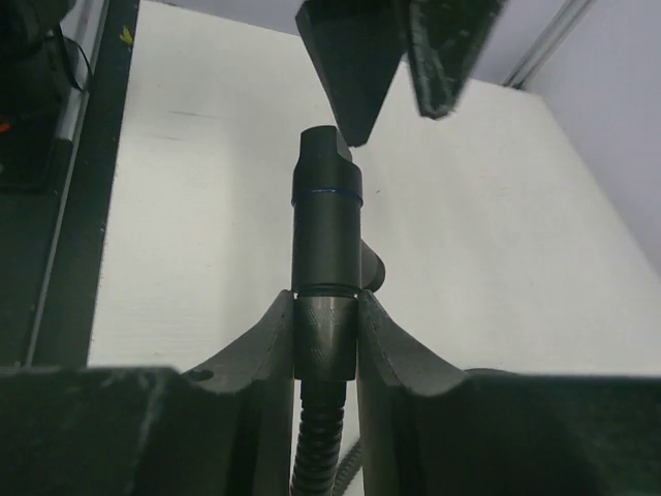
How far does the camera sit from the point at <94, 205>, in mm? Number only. 343
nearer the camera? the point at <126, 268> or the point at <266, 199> point at <126, 268>
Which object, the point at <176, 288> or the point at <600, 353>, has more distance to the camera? point at <600, 353>
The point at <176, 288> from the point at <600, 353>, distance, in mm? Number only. 453
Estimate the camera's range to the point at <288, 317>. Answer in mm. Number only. 118
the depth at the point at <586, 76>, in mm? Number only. 690
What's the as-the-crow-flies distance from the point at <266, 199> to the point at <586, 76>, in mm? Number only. 632
